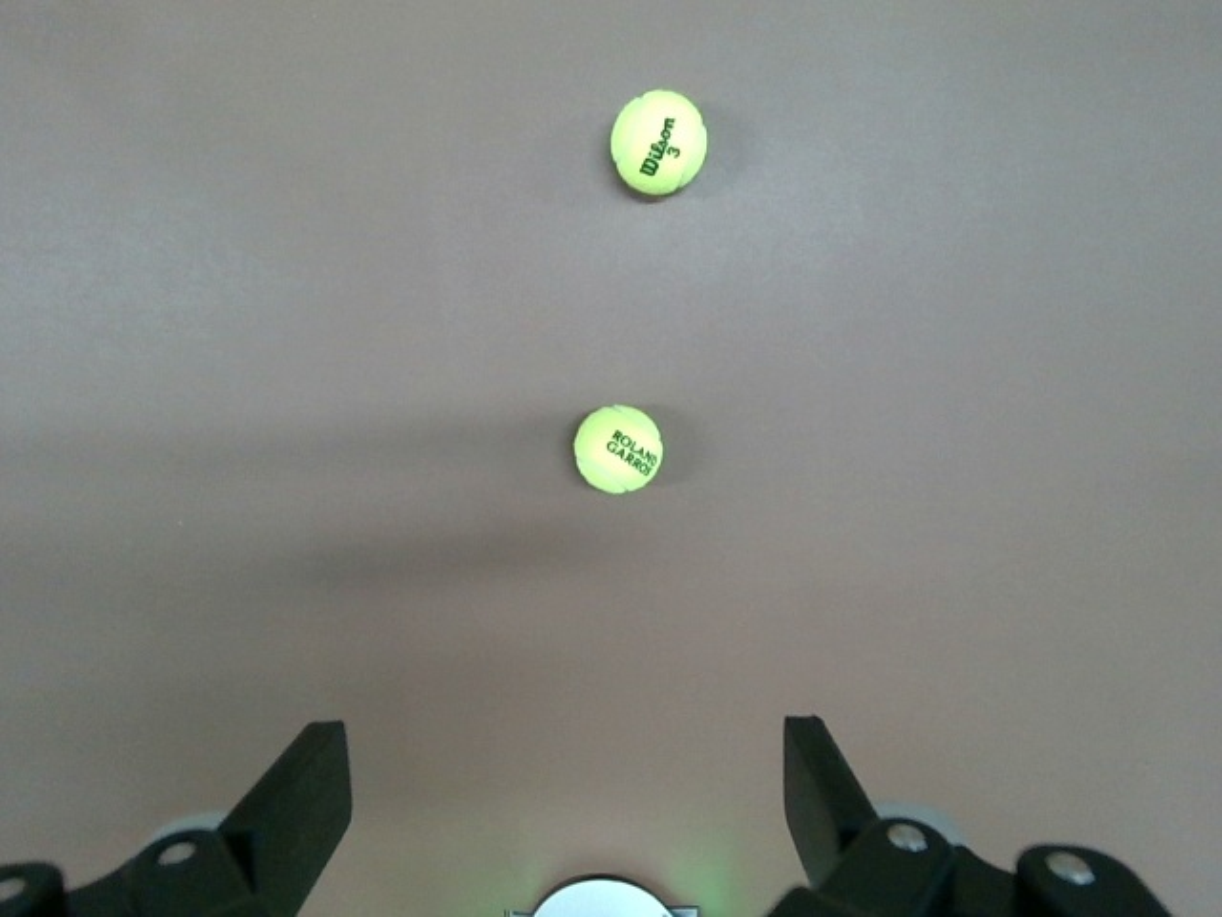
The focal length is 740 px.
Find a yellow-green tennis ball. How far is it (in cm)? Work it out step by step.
Pixel: (617, 447)
Edges: (575, 449), (661, 449)
Apparent size = 661 − 575 = 86 px
Actual size ≈ 6.6 cm
Distance from the camera = focal length × actual size ÷ apparent size = 740 × 6.6 ÷ 86 = 56.8 cm
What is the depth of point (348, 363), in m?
0.602
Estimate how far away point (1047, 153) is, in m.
0.559
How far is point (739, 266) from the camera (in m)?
0.581
